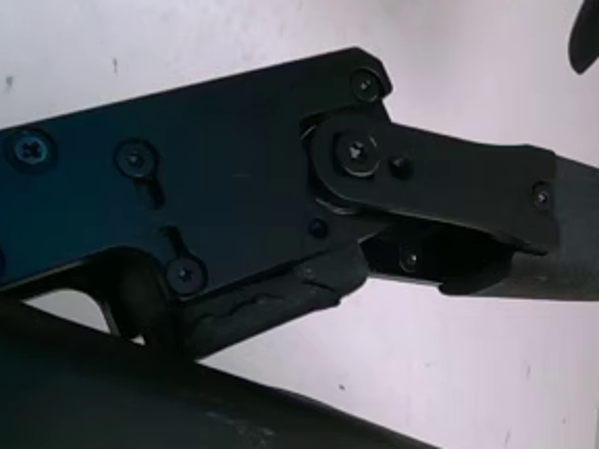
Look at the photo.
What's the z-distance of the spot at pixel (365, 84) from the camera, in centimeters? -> Roughly 9.7 cm.
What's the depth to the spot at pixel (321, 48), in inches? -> 11.4 in.
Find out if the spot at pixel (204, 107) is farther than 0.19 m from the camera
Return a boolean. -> false
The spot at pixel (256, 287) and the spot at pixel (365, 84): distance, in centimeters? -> My estimate is 2.8 cm.
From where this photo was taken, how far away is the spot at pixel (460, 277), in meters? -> 0.104 m.
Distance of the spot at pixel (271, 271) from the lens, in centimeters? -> Its depth is about 8.7 cm.
